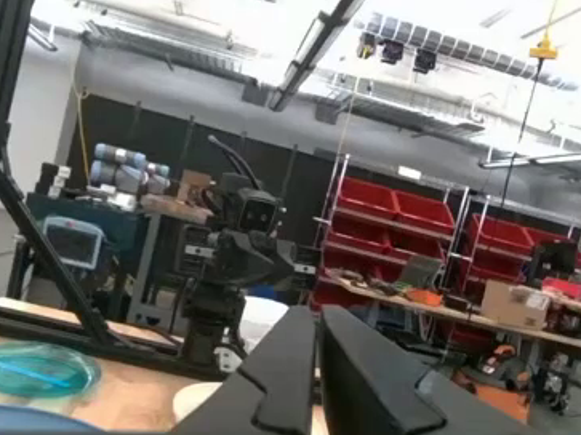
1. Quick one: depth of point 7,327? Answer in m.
0.71 m
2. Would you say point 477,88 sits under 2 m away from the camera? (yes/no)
no
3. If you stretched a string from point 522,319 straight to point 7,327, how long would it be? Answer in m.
3.31 m
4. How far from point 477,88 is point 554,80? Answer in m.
0.61 m
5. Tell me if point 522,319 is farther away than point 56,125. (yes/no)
no
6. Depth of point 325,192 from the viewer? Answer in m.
4.78 m
